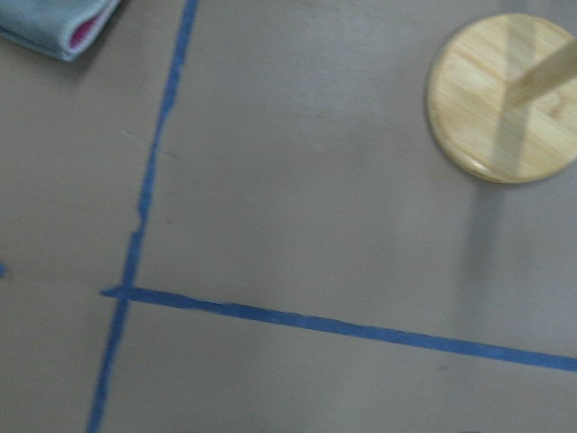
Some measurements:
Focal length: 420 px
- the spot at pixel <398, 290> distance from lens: 0.315 m
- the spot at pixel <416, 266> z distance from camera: 0.317 m
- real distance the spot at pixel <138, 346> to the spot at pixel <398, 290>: 0.197 m
